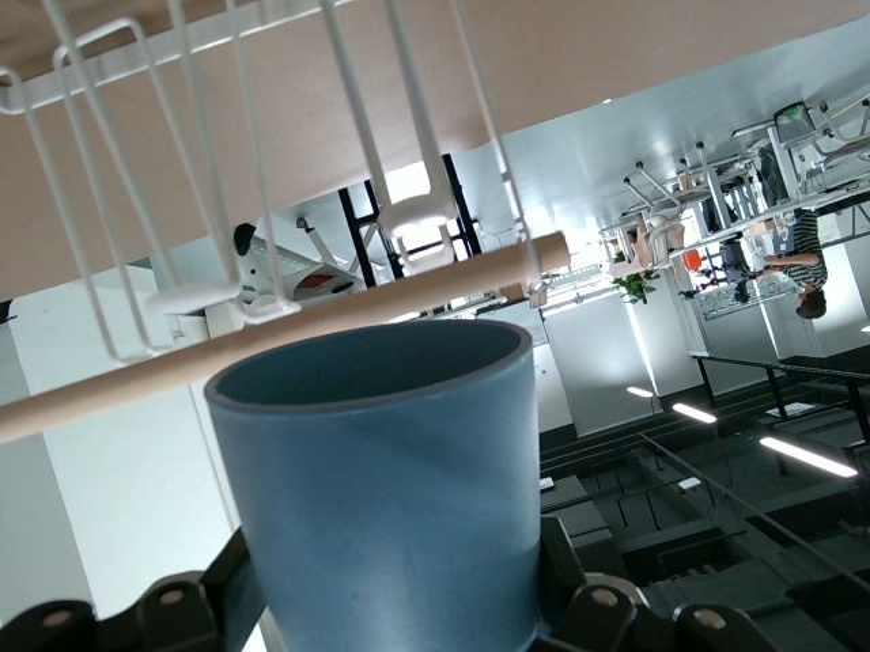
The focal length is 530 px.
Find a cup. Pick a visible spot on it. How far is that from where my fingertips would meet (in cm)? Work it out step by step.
Where the fingertips would meet: pixel (406, 531), depth ≈ 16.4 cm
Cup: pixel (388, 489), depth ≈ 9.3 cm
Forward = object depth - fingertip depth = 9.3 - 16.4 = -7.1 cm
Right of the fingertips ≈ 0.1 cm
Down from the fingertips ≈ -3.4 cm
Distance = √(forward² + right² + down²) = √((-7.1)² + 0.1² + (-3.4)²) = 7.9 cm
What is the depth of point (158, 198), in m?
0.443
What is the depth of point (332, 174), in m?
0.513
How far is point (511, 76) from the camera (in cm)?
42.4
